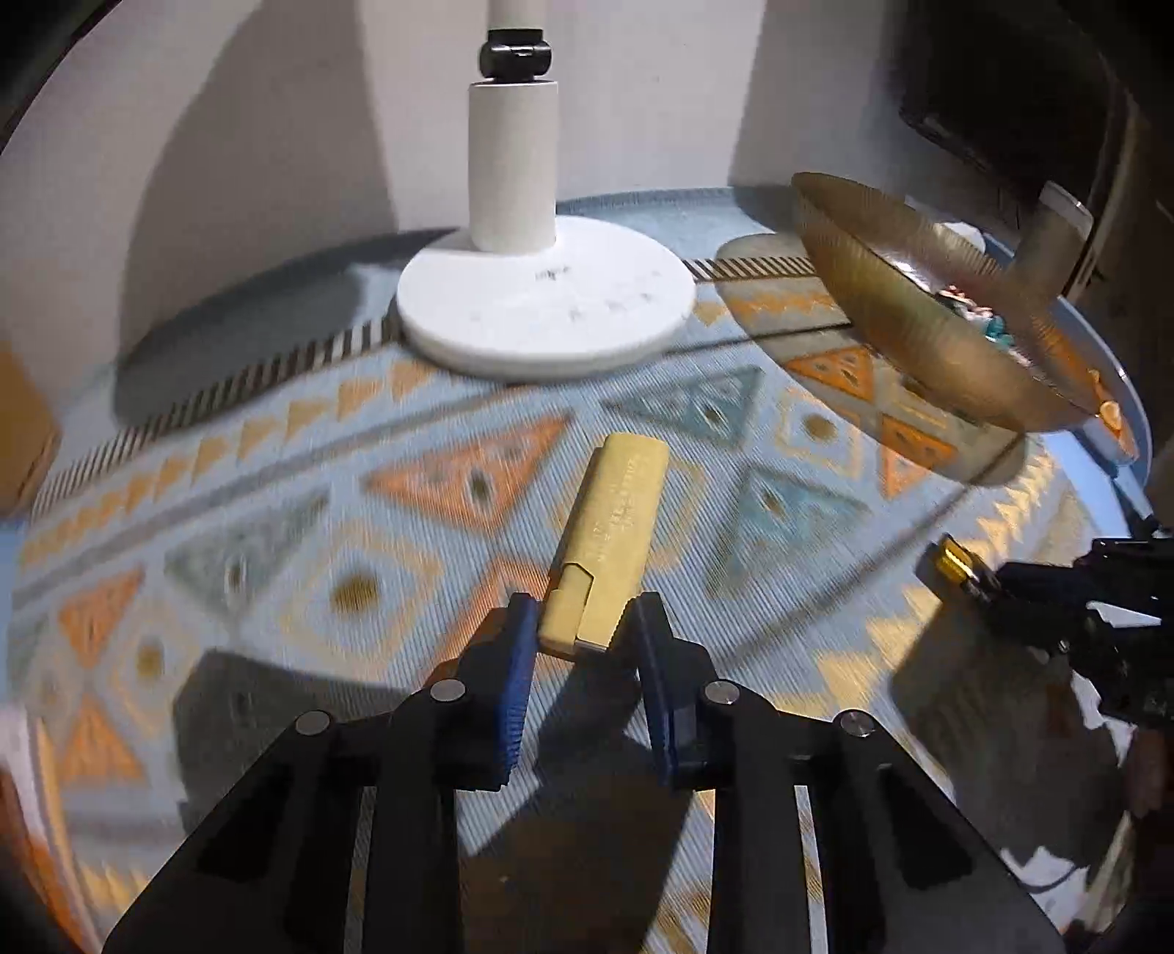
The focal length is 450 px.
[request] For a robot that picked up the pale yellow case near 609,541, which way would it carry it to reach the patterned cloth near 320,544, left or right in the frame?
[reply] left
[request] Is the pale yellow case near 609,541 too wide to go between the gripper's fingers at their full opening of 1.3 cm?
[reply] yes
